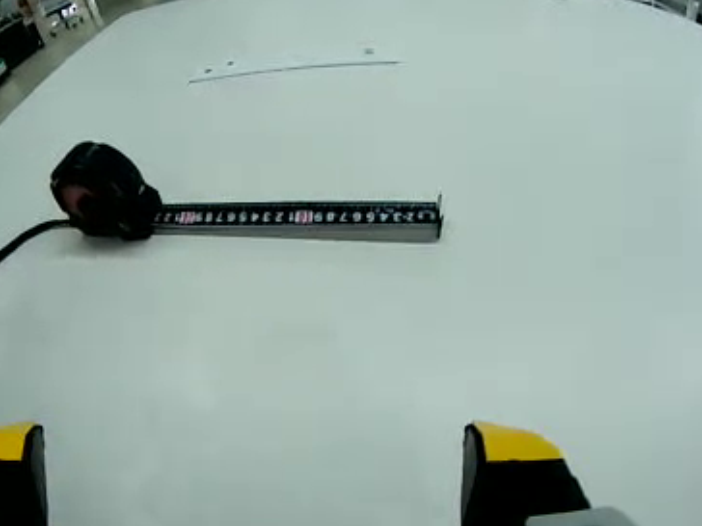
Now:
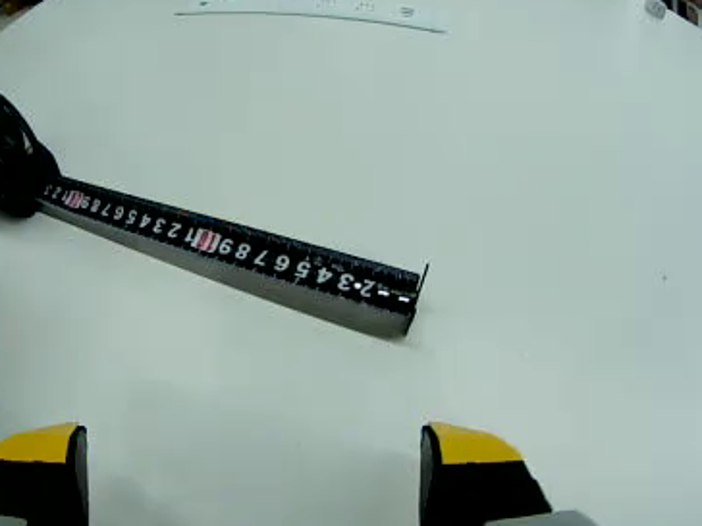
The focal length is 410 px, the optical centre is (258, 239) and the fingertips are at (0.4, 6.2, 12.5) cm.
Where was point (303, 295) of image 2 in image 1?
[370, 233]
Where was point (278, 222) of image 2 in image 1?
[345, 196]
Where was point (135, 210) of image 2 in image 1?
[245, 212]
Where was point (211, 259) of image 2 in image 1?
[310, 227]
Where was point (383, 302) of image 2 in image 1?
[421, 220]
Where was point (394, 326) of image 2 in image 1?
[430, 234]
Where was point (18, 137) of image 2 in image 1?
[130, 180]
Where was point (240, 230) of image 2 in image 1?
[324, 205]
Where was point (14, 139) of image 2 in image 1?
[126, 182]
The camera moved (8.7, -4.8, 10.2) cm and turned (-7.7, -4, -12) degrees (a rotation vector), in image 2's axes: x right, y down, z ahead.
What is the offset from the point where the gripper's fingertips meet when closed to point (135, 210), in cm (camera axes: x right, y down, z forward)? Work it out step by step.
In image 1: (245, 212)
Lens distortion: small
Without the rotation = (245, 212) rotated by (7.7, 4, 12) degrees = (285, 157)
Shift in x = 285 − 135 = 150 px
Pixels from centre = 285 − 258 = 27 px
Depth = (focal length × move right − pixels from centre × move ahead) ÷ shift = (410 × 8.7 − 27 × 10.2) ÷ 150 = (3567 − 275.4) ÷ 150 = 3291.6 ÷ 150 = 21.9 cm
Right of the camera ≈ -6.8 cm
Down from the camera ≈ -1.6 cm
Offset = (right, down, depth) − fingertips = (-6.8, -1.6, 21.9) − (0.4, 6.2, 12.5) = (-7.2, -7.8, 9.4) cm
Between the fingers? no
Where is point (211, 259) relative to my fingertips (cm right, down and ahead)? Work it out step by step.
In image 1: (310, 227)
Lens distortion: small
Without the rotation = (310, 227) rotated by (7.7, 4, 12) degrees = (347, 186)
Shift in x = 347 − 211 = 136 px
Pixels from centre = 347 − 258 = 89 px
Depth = (focal length × move right − pixels from centre × move ahead) ÷ shift = (410 × 8.7 − 89 × 10.2) ÷ 136 = (3567 − 907.8) ÷ 136 = 2659.2 ÷ 136 = 19.6 cm
Right of the camera = (x − centre x) × depth ÷ focal length = (211 − 258) × 19.6 ÷ 410 = -2.2 cm
Down from the camera = (y − centre y) × depth ÷ focal length = (259 − 239) × 19.6 ÷ 410 = 1.0 cm
Offset = (right, down, depth) − fingertips = (-2.2, 1.0, 19.6) − (0.4, 6.2, 12.5) = (-2.6, -5.2, 7.1) cm
Between the fingers? no
